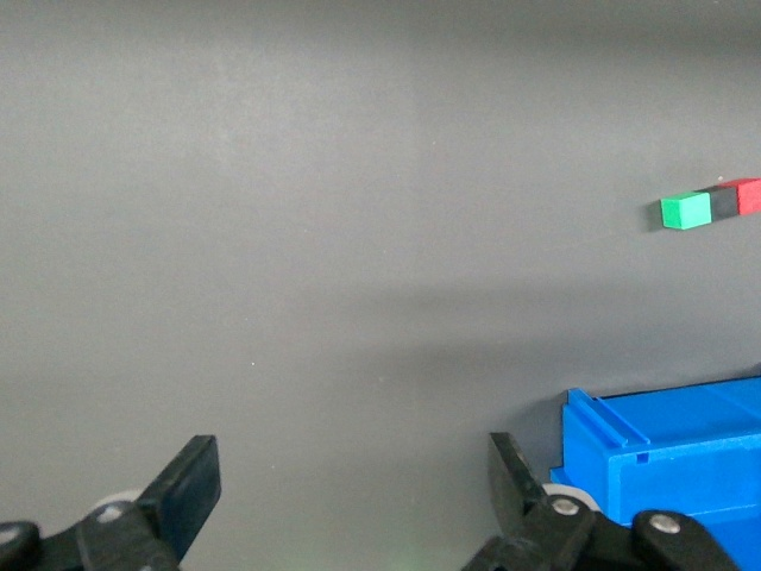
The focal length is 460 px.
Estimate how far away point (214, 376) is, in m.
0.57
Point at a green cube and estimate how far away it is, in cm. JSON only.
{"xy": [685, 211], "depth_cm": 53.6}
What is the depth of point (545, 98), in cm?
52.8
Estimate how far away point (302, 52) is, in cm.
49.9
